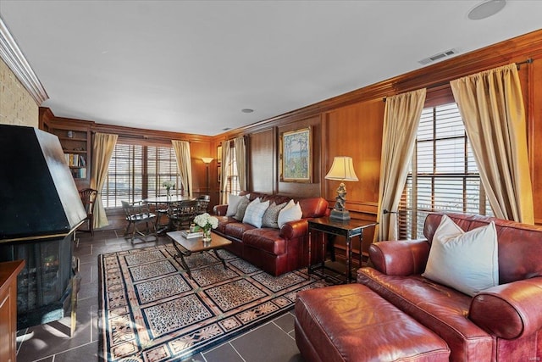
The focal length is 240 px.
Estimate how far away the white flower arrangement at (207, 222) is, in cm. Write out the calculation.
Edge pixels: (193, 221), (219, 221)
Actual size ≈ 36.0 cm
Apparent size = 219 − 193 = 26 px
Distance = focal length × actual size / apparent size = 240 × 36.0 / 26 = 332.3 cm
